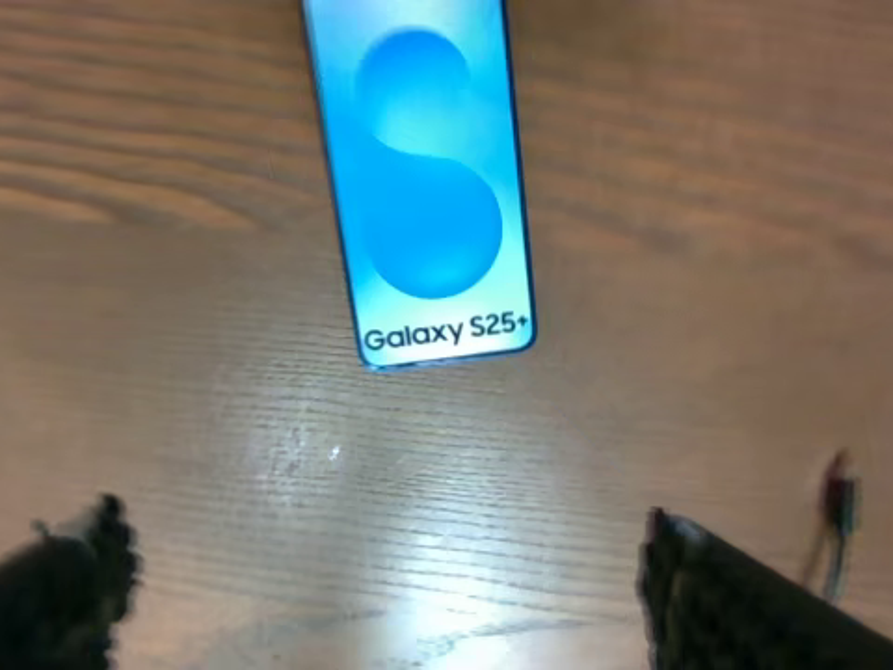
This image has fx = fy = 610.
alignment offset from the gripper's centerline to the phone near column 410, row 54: 0.7 cm right; 6.7 cm up
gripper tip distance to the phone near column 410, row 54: 19.0 cm
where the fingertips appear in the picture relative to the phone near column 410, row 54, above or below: below
